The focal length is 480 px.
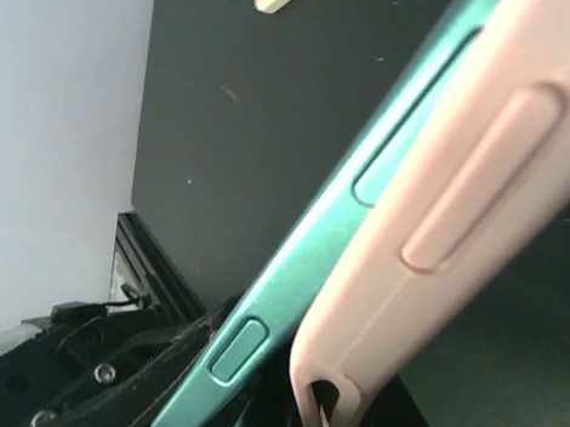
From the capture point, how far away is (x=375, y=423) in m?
0.067

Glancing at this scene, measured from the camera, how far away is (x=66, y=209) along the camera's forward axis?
784mm

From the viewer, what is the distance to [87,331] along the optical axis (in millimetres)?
168

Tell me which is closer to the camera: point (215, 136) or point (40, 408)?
point (40, 408)

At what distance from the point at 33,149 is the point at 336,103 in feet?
1.897

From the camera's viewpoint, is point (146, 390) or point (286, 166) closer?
point (146, 390)

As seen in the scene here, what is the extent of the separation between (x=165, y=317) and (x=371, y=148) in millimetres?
552

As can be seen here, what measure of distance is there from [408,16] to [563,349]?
18.4cm

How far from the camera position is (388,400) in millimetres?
70

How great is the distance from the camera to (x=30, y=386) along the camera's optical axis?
0.158 m

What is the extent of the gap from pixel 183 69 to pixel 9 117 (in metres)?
0.295

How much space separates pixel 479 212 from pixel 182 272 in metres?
0.539

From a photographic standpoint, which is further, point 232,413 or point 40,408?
point 40,408

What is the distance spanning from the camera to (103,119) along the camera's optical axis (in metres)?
0.745

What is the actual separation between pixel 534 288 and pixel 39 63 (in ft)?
2.301

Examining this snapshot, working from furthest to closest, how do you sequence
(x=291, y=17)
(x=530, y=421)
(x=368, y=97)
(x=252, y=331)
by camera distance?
(x=291, y=17) > (x=368, y=97) > (x=530, y=421) > (x=252, y=331)

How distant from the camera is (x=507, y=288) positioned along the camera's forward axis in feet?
0.667

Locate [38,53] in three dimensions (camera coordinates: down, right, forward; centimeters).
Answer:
(-22.2, -34.1, 67.0)

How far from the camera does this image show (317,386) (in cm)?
6.7

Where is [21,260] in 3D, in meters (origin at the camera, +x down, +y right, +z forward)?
(0.075, -0.423, 0.788)

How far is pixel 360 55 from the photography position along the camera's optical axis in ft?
0.950

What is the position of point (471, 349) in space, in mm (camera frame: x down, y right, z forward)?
(64, 88, 219)

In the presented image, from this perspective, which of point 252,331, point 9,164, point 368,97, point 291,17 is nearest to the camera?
point 252,331
